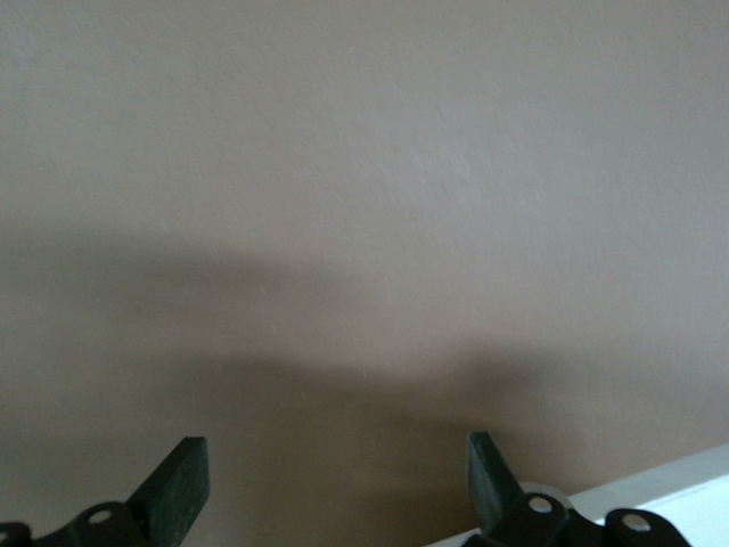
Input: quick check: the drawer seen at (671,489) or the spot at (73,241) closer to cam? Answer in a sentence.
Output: Of the two, the drawer seen at (671,489) and the spot at (73,241), the one nearest the camera is the spot at (73,241).
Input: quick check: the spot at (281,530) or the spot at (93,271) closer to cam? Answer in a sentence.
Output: Of the two, the spot at (281,530) and the spot at (93,271), the one nearest the camera is the spot at (93,271).
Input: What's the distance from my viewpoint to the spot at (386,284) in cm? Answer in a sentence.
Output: From the lens, the spot at (386,284) is about 26 cm away.
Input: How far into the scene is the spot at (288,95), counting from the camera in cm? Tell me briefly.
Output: The camera depth at the spot at (288,95) is 24 cm.
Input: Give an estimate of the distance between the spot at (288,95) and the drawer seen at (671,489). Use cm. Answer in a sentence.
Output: In the real scene, the spot at (288,95) and the drawer seen at (671,489) are separated by 34 cm, point to point.
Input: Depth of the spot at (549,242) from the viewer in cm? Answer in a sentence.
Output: The estimated depth of the spot at (549,242) from the camera is 27 cm.
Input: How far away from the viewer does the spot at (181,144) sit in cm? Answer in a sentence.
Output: Seen from the camera, the spot at (181,144) lies at a depth of 24 cm.
